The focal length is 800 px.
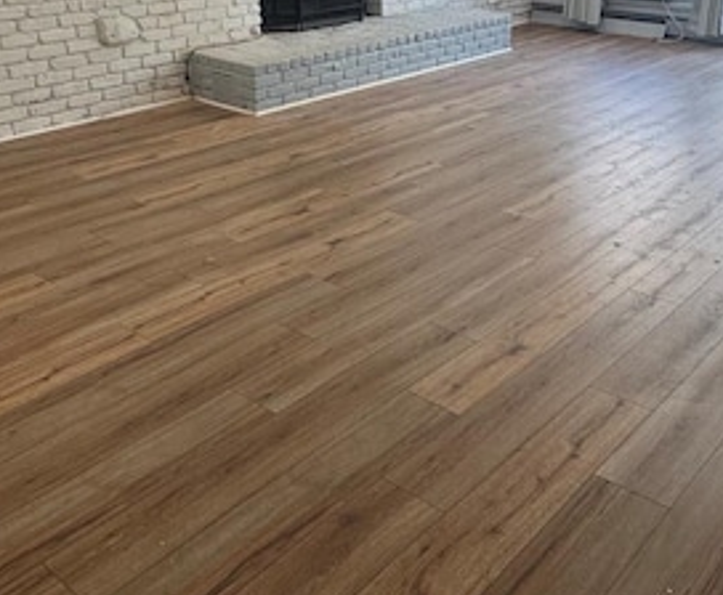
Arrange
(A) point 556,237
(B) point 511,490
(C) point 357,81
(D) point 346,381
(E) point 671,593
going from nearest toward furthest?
(E) point 671,593, (B) point 511,490, (D) point 346,381, (A) point 556,237, (C) point 357,81

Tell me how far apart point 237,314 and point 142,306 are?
0.31m

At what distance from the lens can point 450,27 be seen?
5.59 metres

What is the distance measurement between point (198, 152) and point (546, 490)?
282 cm

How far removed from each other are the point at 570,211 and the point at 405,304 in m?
1.01

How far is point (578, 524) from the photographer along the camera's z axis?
1.73m

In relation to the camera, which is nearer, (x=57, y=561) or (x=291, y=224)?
(x=57, y=561)

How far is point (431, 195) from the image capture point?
11.4 feet

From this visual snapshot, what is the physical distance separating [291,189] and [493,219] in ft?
3.05

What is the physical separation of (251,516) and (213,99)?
3531 mm

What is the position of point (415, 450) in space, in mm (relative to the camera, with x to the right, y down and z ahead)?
(145, 352, 1992)

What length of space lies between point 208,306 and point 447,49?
3.60 metres

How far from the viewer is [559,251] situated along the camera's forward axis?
9.52 feet

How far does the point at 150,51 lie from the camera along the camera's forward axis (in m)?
4.75

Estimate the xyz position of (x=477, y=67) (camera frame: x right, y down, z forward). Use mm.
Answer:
(850, -1690, 5633)

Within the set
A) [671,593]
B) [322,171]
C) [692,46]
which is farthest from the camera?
[692,46]

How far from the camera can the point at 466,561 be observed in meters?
1.68

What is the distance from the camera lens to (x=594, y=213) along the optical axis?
3189 millimetres

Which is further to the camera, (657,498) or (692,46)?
(692,46)

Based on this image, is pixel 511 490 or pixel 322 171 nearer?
pixel 511 490

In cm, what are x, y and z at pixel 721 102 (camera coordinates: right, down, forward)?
(224, -121, 457)

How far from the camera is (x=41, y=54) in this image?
4.34 meters

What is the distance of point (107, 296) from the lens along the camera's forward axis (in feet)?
9.15
